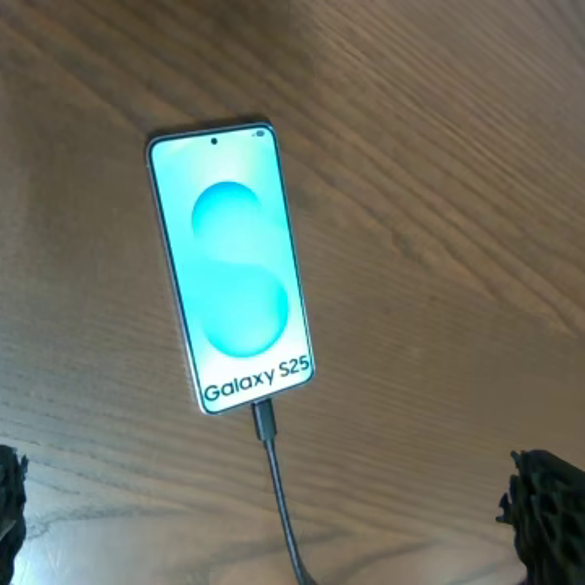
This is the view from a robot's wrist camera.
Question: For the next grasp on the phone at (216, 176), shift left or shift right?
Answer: left

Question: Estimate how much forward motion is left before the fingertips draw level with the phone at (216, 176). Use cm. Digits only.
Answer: 19.6

